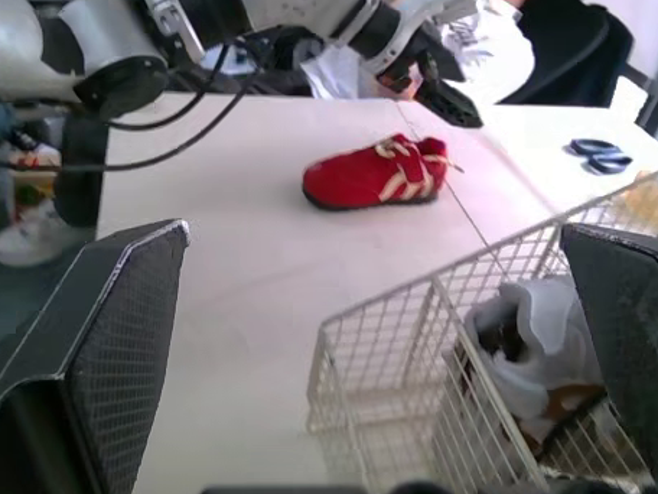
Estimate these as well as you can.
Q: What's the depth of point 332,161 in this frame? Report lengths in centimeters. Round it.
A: Roughly 60 cm.
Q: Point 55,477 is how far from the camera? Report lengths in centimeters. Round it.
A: Roughly 7 cm.
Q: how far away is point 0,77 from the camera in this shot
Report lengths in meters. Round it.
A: Roughly 0.32 m.
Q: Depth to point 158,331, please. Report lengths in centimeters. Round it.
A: Roughly 9 cm.
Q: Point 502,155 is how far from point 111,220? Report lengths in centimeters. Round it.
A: Roughly 51 cm.
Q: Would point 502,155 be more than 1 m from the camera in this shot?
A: Nope.
